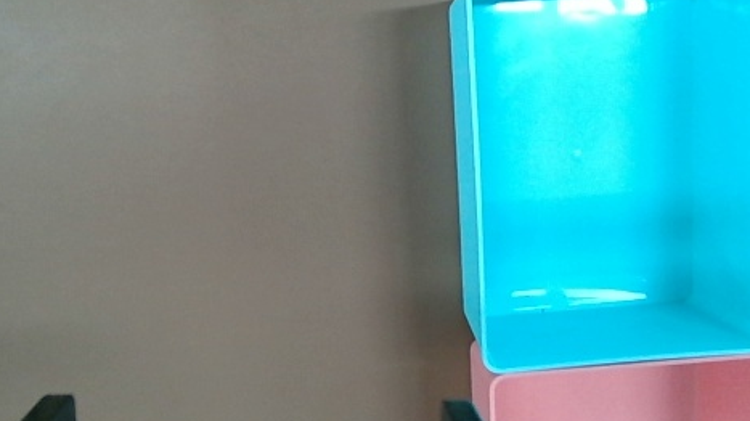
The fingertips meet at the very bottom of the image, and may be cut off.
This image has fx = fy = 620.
On the wrist cam picture, the blue bin at column 469, row 169 is away from where the fingers aim, vertically, by 0.03 meters up.
Only counting the approach direction, the blue bin at column 469, row 169 is forward of the fingertip plane by 0.35 meters.
For the fingers to line up with the blue bin at column 469, row 169, the hand should shift 0.15 meters right.
